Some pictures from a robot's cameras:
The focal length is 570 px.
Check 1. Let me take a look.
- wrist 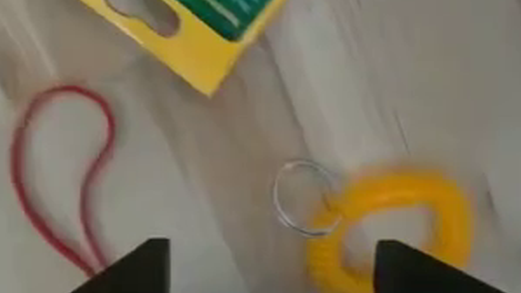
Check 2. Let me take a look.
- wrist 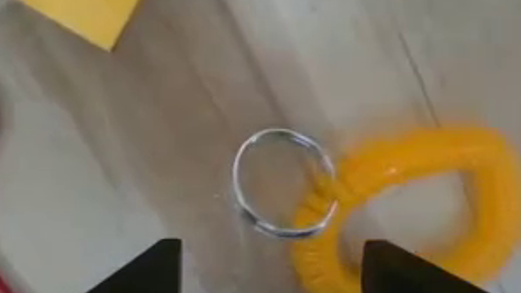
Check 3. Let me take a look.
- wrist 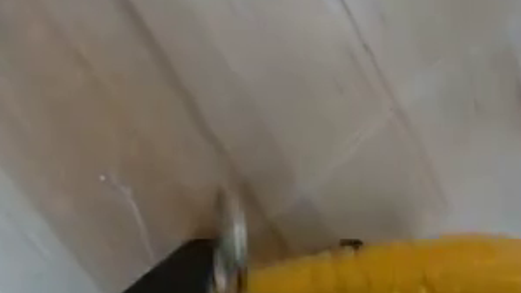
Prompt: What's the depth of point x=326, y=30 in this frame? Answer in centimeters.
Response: 9.3

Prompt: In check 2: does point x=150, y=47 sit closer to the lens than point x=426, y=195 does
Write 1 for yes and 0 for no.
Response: 1

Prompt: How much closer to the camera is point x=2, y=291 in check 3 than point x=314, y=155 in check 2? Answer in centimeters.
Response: 3.0

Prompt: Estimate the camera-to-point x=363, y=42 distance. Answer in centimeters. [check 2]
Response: 12.3

